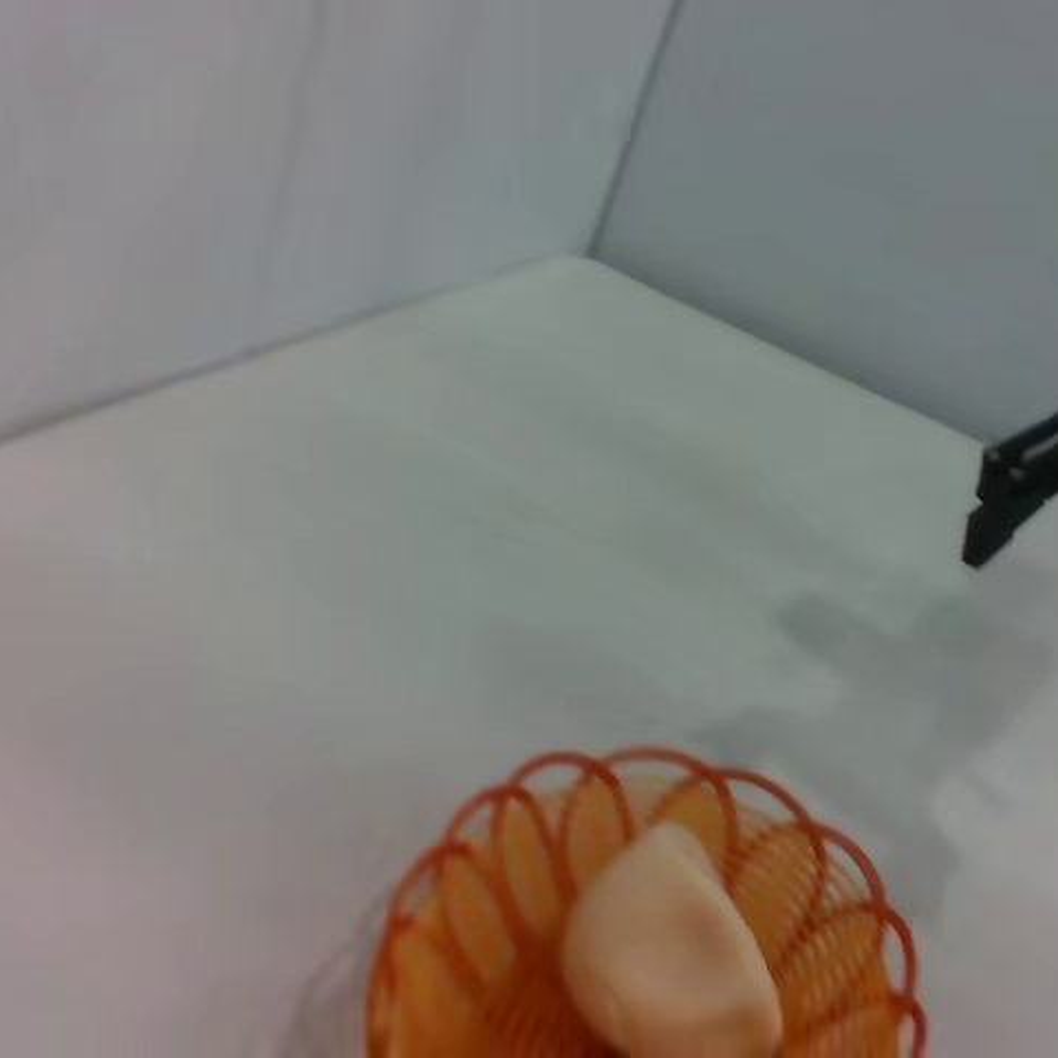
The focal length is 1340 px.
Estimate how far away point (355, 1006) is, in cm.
35.6
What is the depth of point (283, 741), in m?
0.43
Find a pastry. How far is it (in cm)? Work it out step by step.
Location: (673, 955)
Endpoints: (580, 1015), (744, 924)
Apparent size = sqrt((744 - 580)^2 + (1015 - 924)^2) = 188 px
Real size: about 4.6 cm
Depth = focal length * real size / apparent size = 1340 * 4.6 / 188 = 32.8 cm
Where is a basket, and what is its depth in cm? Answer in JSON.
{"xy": [477, 926], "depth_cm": 35.1}
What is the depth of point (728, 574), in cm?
62.3
